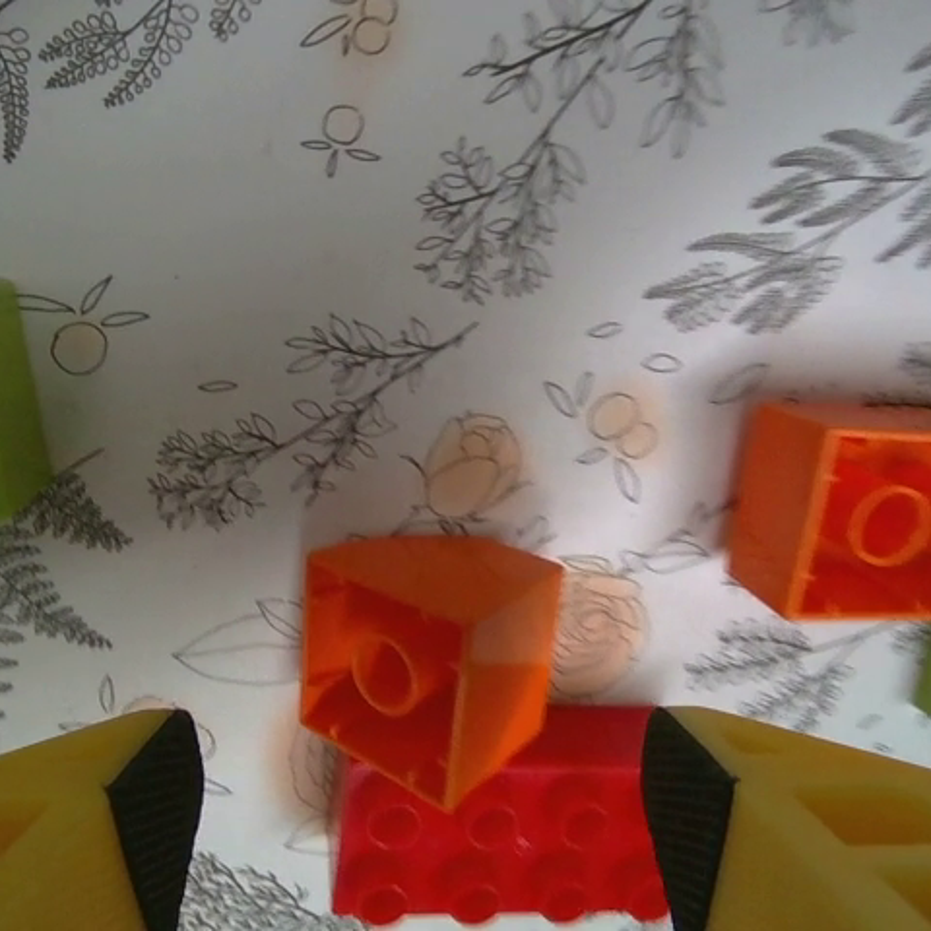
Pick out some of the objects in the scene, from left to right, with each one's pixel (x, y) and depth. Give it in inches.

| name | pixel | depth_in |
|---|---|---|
| orange toy block | [427, 660] | 4.3 |
| red toy block | [561, 833] | 5.0 |

